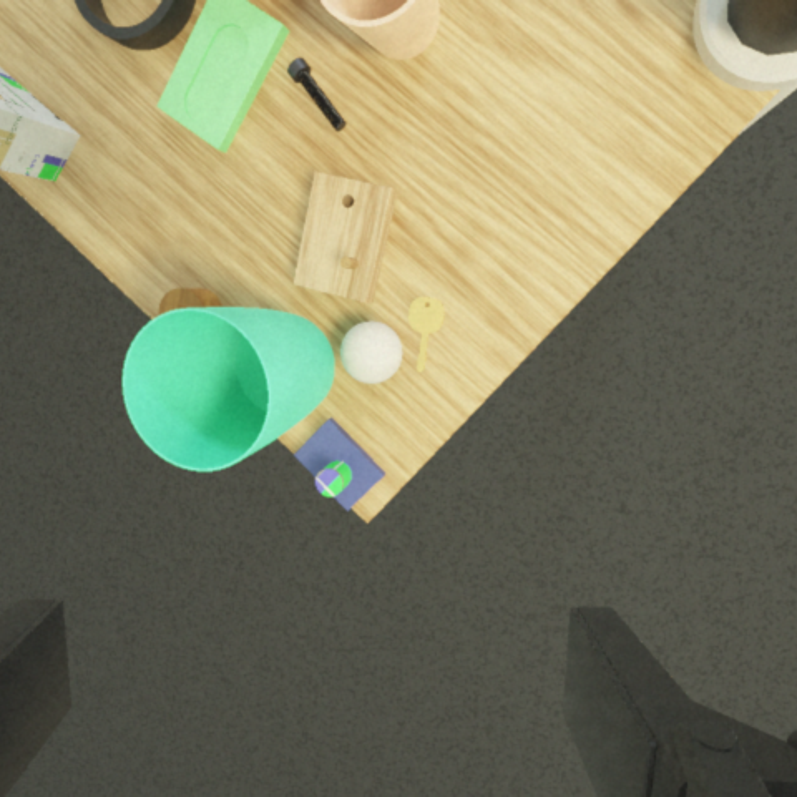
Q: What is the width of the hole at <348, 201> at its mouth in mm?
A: 9 mm
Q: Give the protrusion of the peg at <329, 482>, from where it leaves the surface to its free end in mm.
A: 24 mm
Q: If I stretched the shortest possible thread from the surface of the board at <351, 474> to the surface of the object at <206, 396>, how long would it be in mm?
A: 13 mm
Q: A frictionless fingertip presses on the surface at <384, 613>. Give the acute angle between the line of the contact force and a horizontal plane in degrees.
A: 90°
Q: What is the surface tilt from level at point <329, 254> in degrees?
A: 0°
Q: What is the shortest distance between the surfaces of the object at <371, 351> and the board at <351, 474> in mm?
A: 45 mm
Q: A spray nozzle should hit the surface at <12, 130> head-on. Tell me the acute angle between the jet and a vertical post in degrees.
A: 90°
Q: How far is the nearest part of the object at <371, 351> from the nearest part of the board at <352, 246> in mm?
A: 13 mm
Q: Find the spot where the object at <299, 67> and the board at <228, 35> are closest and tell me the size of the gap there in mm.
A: 18 mm
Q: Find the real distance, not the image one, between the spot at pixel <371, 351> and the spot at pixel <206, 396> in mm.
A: 128 mm
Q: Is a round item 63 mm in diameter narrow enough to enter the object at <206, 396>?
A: yes
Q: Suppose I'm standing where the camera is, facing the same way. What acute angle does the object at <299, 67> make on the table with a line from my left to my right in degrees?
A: 52°
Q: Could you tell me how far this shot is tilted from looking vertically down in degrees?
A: 16°
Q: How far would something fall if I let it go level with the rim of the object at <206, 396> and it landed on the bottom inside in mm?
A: 128 mm
